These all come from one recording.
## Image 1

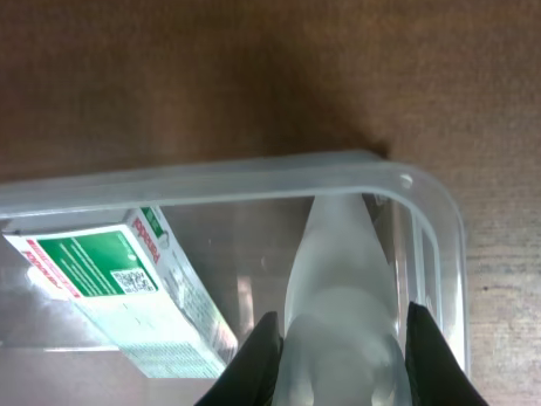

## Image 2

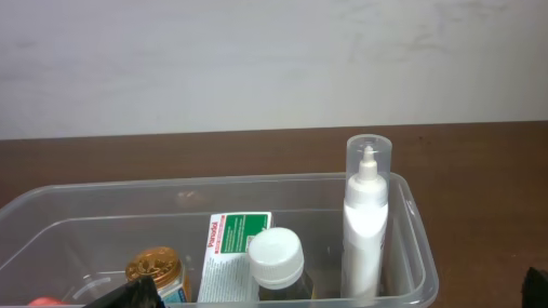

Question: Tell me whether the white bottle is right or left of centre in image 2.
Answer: Right.

